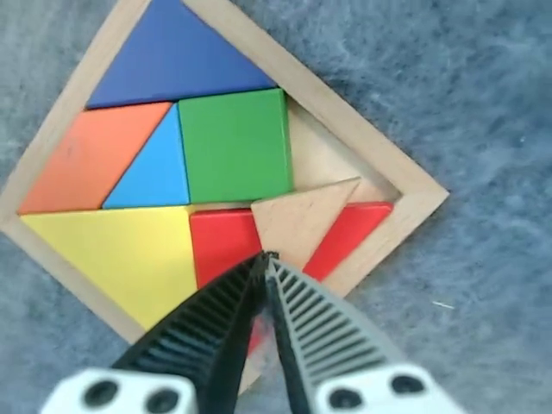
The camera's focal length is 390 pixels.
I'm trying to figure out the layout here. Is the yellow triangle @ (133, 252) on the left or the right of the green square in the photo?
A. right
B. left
B
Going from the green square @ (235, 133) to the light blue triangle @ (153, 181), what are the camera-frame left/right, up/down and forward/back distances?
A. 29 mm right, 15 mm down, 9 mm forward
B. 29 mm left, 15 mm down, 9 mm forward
B
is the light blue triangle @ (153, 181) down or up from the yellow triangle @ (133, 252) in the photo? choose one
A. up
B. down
A
